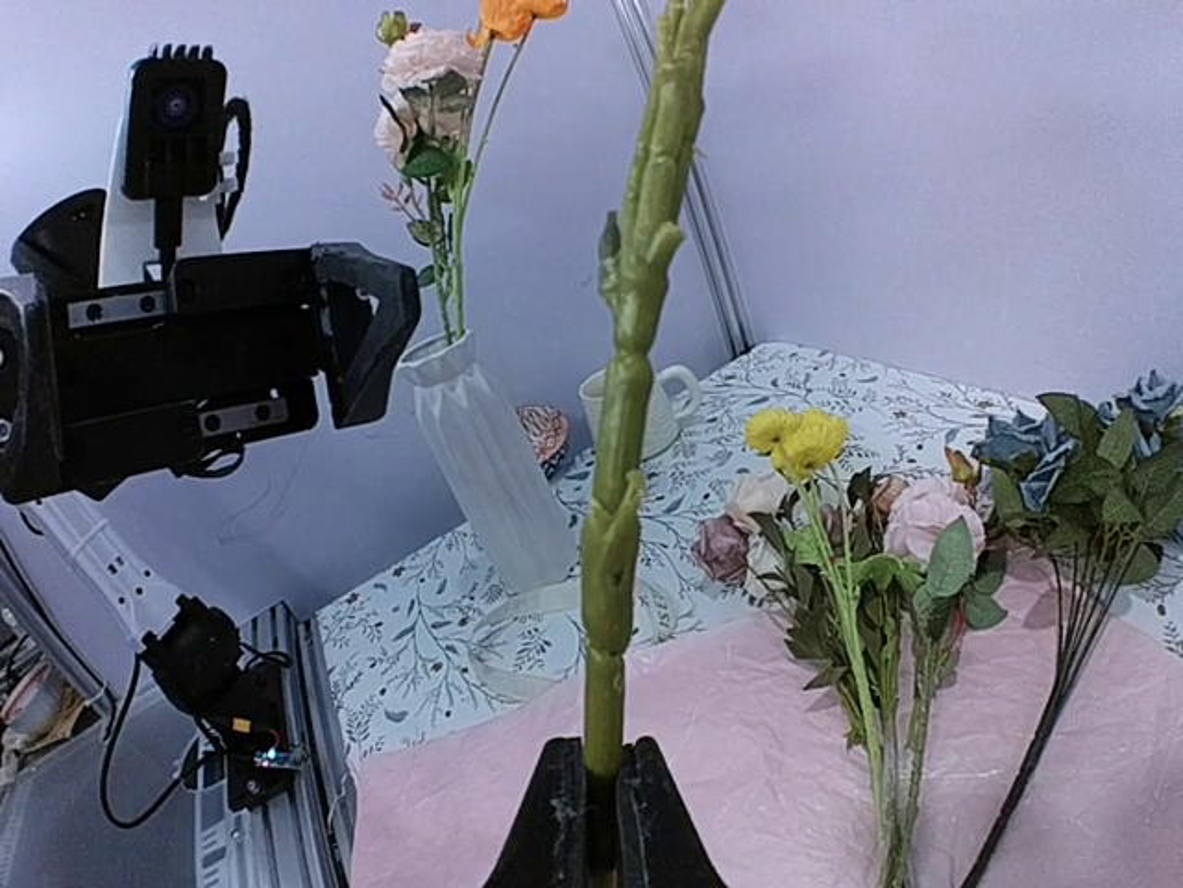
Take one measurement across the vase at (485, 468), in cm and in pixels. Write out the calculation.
Physical size ≈ 7.8 cm
Edges: (450, 487), (531, 444)
Size in the image = √((531 − 450)² + (487 − 444)²) = 92 px
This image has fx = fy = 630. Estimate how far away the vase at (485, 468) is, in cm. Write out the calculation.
Distance = focal length × physical size / size in the image = 630 × 7.8 / 92 = 53.4 cm
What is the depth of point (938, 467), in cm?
51.1
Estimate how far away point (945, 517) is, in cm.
37.1
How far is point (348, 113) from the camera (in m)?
0.598
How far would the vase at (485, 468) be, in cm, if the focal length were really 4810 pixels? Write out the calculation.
Distance = focal length × physical size / size in the image = 4810 × 7.8 / 92 = 407.8 cm
